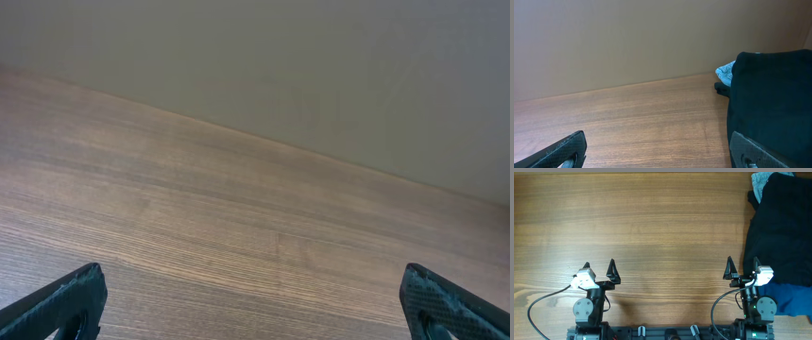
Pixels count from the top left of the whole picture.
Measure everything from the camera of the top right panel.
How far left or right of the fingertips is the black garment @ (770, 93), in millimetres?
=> Right 258 millimeters
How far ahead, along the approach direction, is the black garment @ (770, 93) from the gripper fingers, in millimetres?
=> About 246 millimeters
